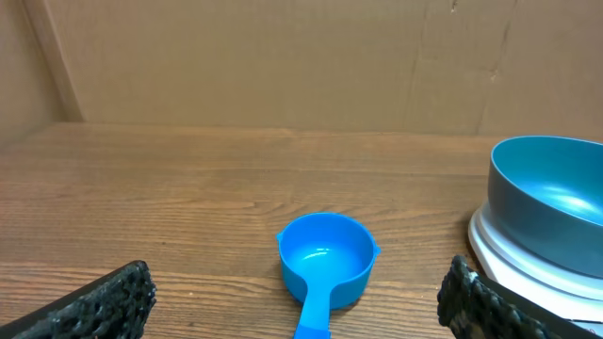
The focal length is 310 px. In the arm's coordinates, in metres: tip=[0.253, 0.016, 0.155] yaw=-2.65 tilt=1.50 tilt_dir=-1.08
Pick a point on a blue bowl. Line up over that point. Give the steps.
Blue bowl: pixel (545, 180)
Spot straight below the gripper: below the picture
Offset right in the picture: about 0.281 m
Offset up in the picture: about 0.233 m
Picture right, in the arm's axes = (cos(yaw), sin(yaw)) = (cos(-2.65), sin(-2.65)) = (-0.882, -0.472)
Picture up, in the arm's axes = (-sin(yaw), cos(yaw)) = (0.472, -0.882)
Move = offset right * picture right + offset up * picture up = 0.281 * (-0.882, -0.472) + 0.233 * (0.472, -0.882) = (-0.138, -0.338) m
Target = tip + move = (0.253, 0.016) + (-0.138, -0.338) = (0.115, -0.322) m
Length of the move = sqrt((-0.138)^2 + (-0.338)^2) = 0.365 m
Lined up already (within 0.02 m)? 0.365 >= 0.02, so no
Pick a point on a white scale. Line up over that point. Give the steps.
White scale: pixel (566, 292)
Spot straight below the gripper: below the picture
Offset right in the picture: about 0.226 m
Offset up in the picture: about 0.106 m
Picture right, in the arm's axes = (cos(yaw), sin(yaw)) = (cos(-2.65), sin(-2.65)) = (-0.882, -0.472)
Picture up, in the arm's axes = (-sin(yaw), cos(yaw)) = (0.472, -0.882)
Move = offset right * picture right + offset up * picture up = 0.226 * (-0.882, -0.472) + 0.106 * (0.472, -0.882) = (-0.149, -0.200) m
Target = tip + move = (0.253, 0.016) + (-0.149, -0.200) = (0.104, -0.184) m
Length of the move = sqrt((-0.149)^2 + (-0.200)^2) = 0.249 m
Lined up already (within 0.02 m)? 0.249 >= 0.02, so no
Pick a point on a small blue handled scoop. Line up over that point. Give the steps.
Small blue handled scoop: pixel (330, 250)
Spot straight below the gripper: below the picture
Offset right in the picture: about 0.033 m
Offset up in the picture: about 0.170 m
Picture right, in the arm's axes = (cos(yaw), sin(yaw)) = (cos(-2.65), sin(-2.65)) = (-0.882, -0.472)
Picture up, in the arm's axes = (-sin(yaw), cos(yaw)) = (0.472, -0.882)
Move = offset right * picture right + offset up * picture up = 0.033 * (-0.882, -0.472) + 0.170 * (0.472, -0.882) = (0.051, -0.166) m
Target = tip + move = (0.253, 0.016) + (0.051, -0.166) = (0.304, -0.150) m
Length of the move = sqrt(0.051^2 + (-0.166)^2) = 0.174 m
Lined up already (within 0.02 m)? 0.174 >= 0.02, so no
